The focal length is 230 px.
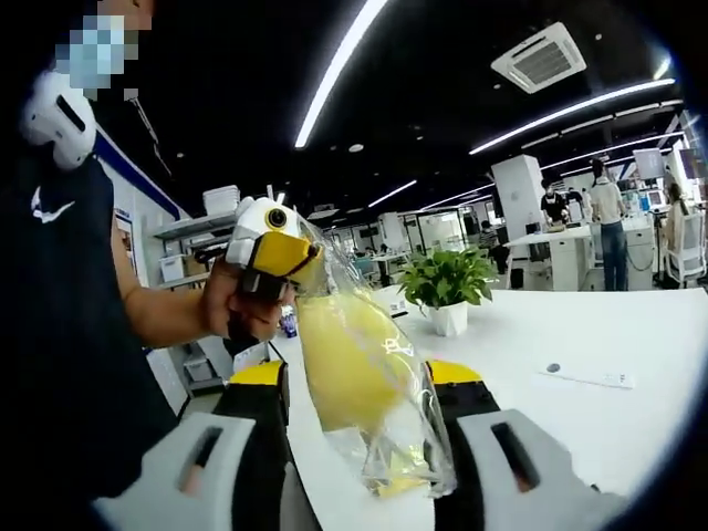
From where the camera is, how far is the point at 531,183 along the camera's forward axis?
394.2 centimetres

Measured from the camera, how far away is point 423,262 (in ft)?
2.654

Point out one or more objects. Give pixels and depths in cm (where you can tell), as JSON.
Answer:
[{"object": "clear plastic bag", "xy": [382, 426]}, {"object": "potted plant", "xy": [448, 290], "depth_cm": 68.6}, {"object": "yellow silicone block", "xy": [349, 371]}, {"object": "thin white strip", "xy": [586, 376]}, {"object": "white table", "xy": [620, 426]}]

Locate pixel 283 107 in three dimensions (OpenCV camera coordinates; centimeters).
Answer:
(-77.8, -165.8, 203.7)

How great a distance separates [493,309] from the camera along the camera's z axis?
88.4 cm

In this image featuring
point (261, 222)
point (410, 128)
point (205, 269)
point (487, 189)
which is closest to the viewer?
point (261, 222)

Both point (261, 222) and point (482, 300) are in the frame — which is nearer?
point (261, 222)

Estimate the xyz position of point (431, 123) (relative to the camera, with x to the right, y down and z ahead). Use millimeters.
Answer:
(1093, -1975, 2792)

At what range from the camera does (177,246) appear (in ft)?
8.306

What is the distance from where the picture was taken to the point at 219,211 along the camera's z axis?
213.6 centimetres

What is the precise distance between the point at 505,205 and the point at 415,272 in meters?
5.344

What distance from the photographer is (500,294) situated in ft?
3.371

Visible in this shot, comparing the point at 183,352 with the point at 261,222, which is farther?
the point at 183,352

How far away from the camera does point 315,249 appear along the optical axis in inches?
5.15

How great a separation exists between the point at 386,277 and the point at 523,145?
4579mm

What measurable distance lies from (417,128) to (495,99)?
4.147 feet

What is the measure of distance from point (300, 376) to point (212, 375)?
80.18 inches

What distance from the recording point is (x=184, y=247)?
2.696m
